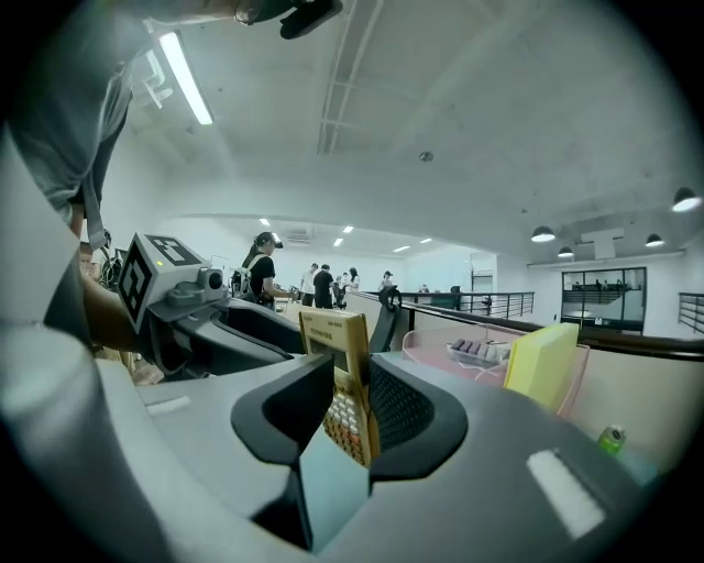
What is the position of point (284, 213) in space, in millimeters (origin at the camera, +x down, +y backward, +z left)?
(-984, -2406, 1097)

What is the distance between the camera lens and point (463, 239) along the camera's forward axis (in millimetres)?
3237

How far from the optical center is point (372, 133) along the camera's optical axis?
2.176 m

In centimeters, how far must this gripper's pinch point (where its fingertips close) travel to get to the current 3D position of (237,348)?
7.7

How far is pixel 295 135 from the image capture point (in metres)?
2.084

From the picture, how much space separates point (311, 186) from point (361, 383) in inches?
116.26

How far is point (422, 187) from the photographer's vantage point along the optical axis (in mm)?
2901

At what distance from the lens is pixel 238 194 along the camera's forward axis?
2.206 m

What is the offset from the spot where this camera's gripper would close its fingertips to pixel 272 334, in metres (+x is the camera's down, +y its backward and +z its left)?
(0.012, -0.061, 0.084)

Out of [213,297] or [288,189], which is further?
[288,189]

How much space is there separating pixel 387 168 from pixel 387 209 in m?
0.821

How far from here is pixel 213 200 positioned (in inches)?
82.47

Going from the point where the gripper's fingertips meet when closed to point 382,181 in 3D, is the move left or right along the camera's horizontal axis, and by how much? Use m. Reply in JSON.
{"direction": "right", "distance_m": 0.522}

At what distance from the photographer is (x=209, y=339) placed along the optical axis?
0.316ft

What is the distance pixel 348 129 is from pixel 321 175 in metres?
0.876

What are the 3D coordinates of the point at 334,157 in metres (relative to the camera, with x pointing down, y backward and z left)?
(-2.098, -2.553, 0.335)

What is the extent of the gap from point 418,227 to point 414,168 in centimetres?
120.6

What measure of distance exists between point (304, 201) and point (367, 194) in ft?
3.614

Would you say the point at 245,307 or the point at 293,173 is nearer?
the point at 245,307

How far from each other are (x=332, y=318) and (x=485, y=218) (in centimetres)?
474.5

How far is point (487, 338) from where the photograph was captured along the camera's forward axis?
426mm

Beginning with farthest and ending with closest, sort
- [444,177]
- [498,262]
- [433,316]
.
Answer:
[498,262], [444,177], [433,316]

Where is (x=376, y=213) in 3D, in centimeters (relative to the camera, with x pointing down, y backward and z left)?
(-109.4, -278.2, -40.1)

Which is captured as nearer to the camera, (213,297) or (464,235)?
(213,297)

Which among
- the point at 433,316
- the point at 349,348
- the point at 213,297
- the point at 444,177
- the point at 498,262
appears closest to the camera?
the point at 349,348

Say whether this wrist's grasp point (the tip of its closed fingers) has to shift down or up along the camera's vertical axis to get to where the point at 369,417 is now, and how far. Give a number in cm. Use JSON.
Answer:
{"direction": "down", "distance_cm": 4.8}

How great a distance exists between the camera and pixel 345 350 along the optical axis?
0.327ft
